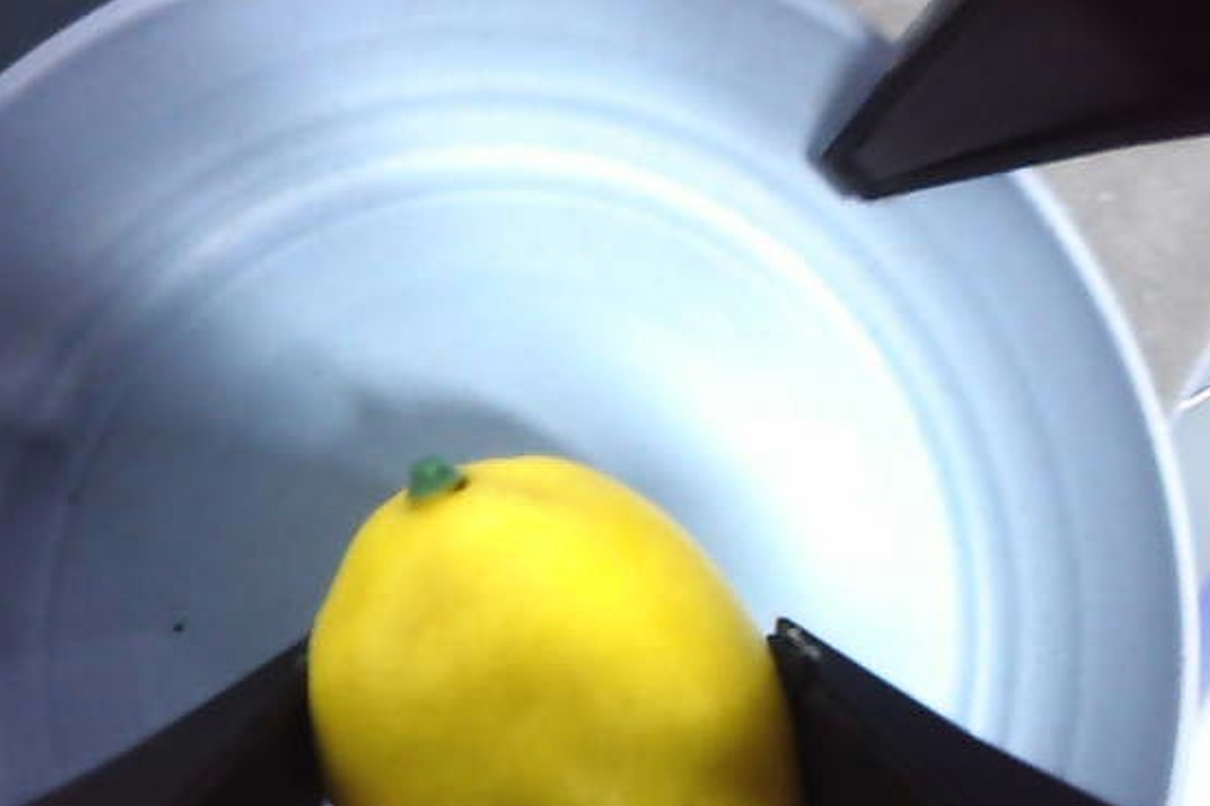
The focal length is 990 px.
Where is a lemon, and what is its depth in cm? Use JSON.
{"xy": [551, 717], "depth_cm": 10.3}
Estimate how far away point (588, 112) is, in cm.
18.6
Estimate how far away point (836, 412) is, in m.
0.203
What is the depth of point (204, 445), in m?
0.179
